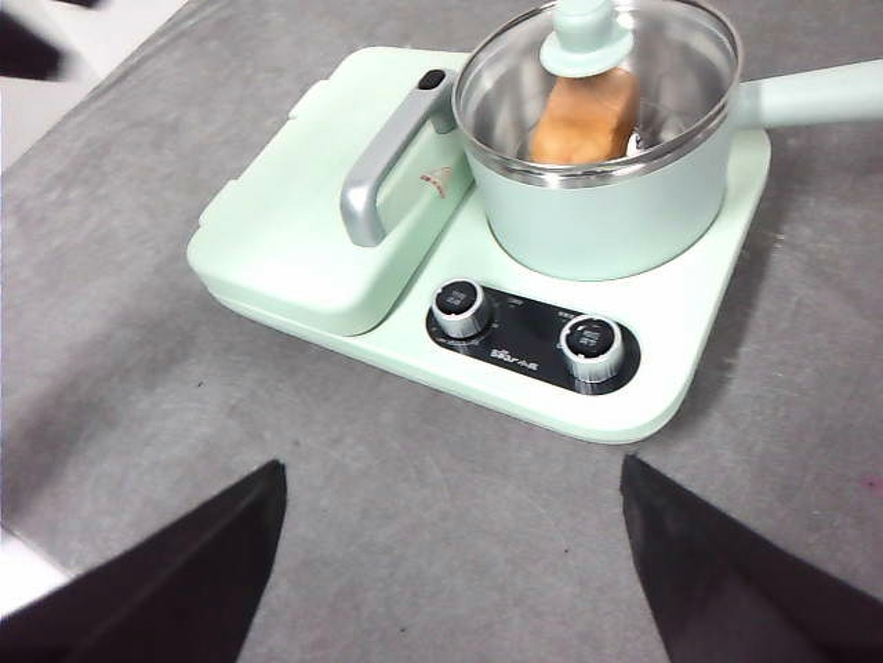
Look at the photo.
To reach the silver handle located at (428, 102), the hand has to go left.
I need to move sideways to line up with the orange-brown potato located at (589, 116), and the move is 7.6 cm to the right.
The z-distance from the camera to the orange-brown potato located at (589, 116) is 34.9 cm.
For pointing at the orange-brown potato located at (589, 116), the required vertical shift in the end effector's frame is up.
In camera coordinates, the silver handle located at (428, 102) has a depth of 41.5 cm.
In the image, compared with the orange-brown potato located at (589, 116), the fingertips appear lower.
